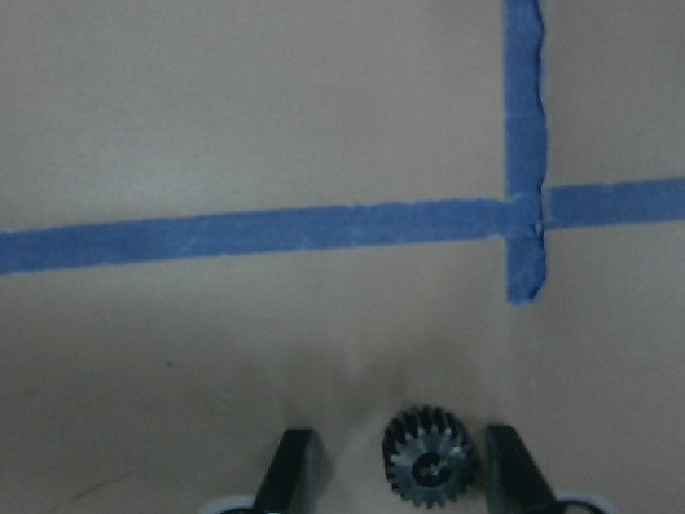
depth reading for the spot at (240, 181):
0.14 meters
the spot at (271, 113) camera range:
0.13 meters
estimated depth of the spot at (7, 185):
0.14 meters
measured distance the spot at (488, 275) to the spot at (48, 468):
0.12 meters
